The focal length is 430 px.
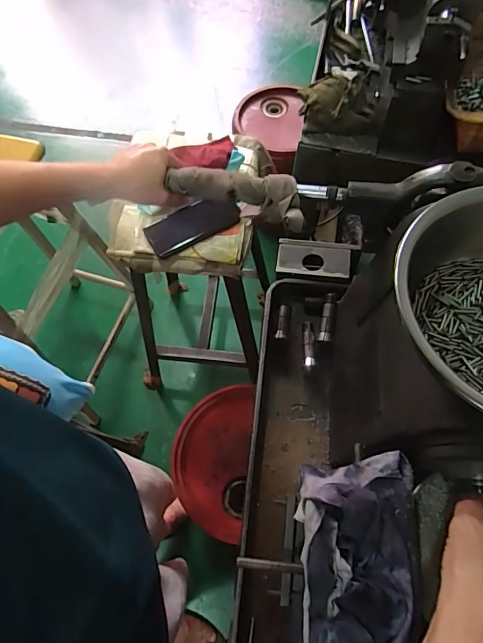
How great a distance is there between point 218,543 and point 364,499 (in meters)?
0.97

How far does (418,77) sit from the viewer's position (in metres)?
0.69

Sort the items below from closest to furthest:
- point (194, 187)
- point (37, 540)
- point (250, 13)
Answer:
point (37, 540) < point (194, 187) < point (250, 13)

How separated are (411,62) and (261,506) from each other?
2.335 feet

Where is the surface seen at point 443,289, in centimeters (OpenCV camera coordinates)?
(16.3, -2.6, 34.3)

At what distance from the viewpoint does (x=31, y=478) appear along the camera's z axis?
27.8 centimetres

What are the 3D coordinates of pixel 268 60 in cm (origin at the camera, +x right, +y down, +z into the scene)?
(13.0, -126.1, 205.1)

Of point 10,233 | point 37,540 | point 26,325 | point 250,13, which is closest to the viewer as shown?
point 37,540

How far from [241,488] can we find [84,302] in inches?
35.25

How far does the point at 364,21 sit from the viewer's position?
996 millimetres

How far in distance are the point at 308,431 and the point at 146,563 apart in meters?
0.28

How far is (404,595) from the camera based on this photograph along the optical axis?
0.29 metres

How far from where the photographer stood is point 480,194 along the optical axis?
32.1cm

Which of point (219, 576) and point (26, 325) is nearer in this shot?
point (26, 325)

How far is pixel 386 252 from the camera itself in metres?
0.46

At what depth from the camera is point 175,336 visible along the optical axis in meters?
1.40

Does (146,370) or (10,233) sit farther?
(10,233)

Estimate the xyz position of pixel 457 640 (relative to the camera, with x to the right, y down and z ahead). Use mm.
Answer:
(120, 176, 235)

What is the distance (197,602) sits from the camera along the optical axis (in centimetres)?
106.8

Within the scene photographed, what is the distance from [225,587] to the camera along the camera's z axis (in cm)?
108.4

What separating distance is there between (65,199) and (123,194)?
0.06m

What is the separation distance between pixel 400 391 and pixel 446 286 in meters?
0.10

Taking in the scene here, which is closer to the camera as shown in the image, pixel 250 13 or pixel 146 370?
pixel 146 370
